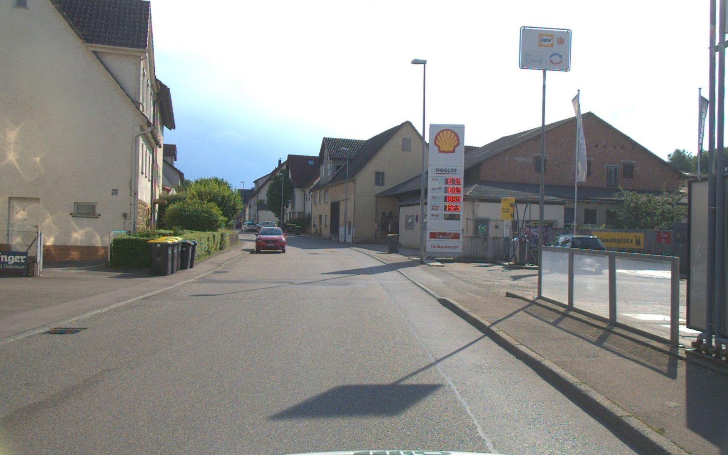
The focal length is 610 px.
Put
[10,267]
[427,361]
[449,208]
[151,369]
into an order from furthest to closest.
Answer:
[449,208], [10,267], [427,361], [151,369]

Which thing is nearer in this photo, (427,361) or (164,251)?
(427,361)

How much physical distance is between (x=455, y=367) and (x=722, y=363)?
8.78ft

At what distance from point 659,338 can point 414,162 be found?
50.6 m

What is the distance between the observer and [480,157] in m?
49.1

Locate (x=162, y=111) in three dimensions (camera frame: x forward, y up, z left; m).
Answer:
(36.52, 6.38, 12.37)

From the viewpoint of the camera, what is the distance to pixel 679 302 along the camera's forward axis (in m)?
7.21

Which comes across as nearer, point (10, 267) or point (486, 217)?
point (10, 267)

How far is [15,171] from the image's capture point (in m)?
22.0

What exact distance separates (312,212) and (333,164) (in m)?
11.7

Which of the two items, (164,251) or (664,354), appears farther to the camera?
(164,251)

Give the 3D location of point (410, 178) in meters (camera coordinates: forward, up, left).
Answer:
(57.62, 4.03, -3.85)

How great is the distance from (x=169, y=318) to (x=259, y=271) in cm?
1166

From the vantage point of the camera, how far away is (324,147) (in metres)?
70.1

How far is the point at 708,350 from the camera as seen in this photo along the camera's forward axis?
657cm

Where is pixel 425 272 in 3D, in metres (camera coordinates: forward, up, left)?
(20.83, -1.59, -1.88)

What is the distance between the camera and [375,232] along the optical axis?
186 feet

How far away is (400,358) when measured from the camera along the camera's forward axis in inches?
288

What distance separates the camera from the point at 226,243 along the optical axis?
3474cm

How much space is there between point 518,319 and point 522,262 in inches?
664

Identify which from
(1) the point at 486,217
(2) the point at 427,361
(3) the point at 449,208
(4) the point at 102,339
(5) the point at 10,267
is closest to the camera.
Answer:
(2) the point at 427,361

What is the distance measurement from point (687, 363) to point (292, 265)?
19838mm

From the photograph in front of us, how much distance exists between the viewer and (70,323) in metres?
9.80
